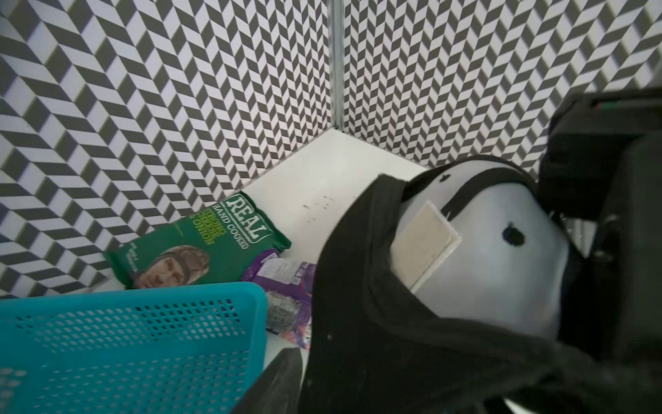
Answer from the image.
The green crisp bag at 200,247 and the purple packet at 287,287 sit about 0.191 m from each other.
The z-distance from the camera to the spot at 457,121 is 0.597 m.
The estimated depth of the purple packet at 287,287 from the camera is 0.384 m.
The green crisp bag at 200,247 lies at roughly 0.432 m from the camera.
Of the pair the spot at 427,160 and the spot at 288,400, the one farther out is the spot at 427,160.
